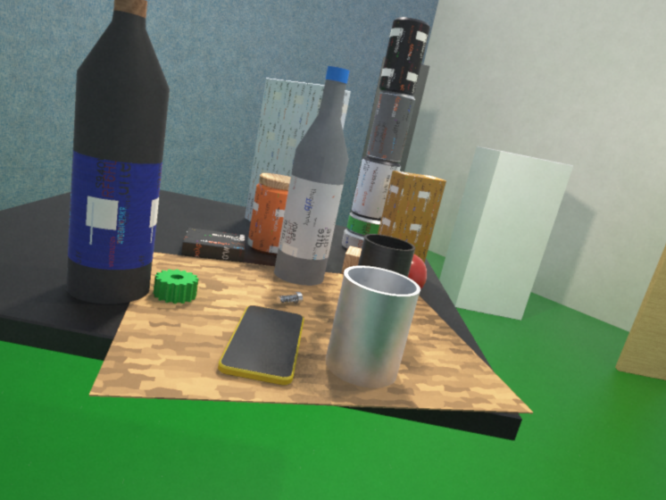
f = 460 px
range to the bolt at x=290, y=298: 587mm
the jar at x=268, y=212 camera distance: 752mm
estimated depth of the gear at x=175, y=286: 524mm
camera depth of point x=101, y=170: 455mm
the bottle at x=315, y=190 camera distance: 630mm
point x=411, y=423 to point x=367, y=238 depth separation: 1290mm
